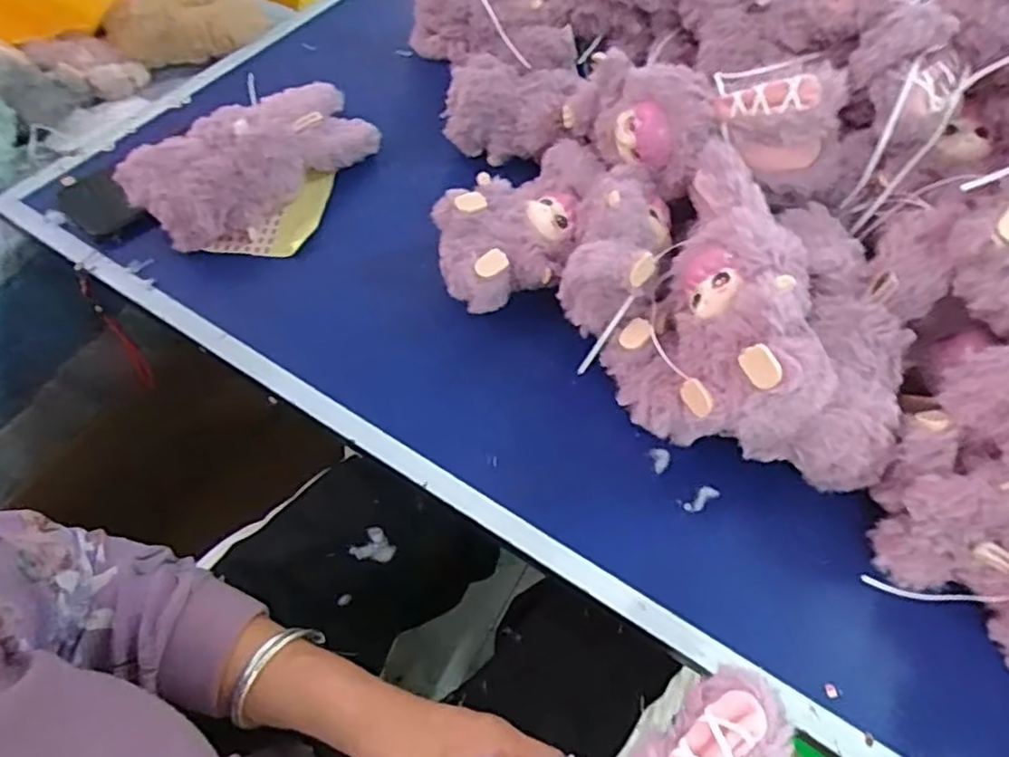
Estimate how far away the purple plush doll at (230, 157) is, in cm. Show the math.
Opposite edges: (131, 205), (342, 94)
True size: about 21.9 cm
Apparent size = sqrt((342 - 131)^2 + (205 - 94)^2) = 238 px
Focal length: about 670 px
Distance from the camera = focal length * true size / apparent size = 670 * 21.9 / 238 = 61.7 cm
